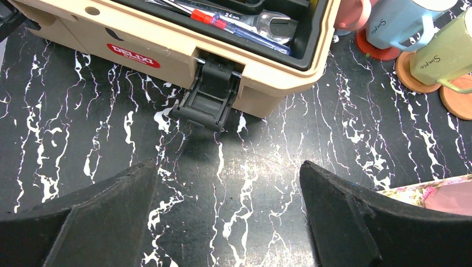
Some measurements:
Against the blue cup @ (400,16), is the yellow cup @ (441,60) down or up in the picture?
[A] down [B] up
[A]
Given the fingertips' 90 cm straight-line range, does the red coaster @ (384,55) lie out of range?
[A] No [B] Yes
[A]
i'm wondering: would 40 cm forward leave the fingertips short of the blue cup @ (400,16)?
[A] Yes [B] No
[B]
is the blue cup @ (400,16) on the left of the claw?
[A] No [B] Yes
[A]
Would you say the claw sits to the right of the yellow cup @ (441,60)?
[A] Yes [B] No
[B]
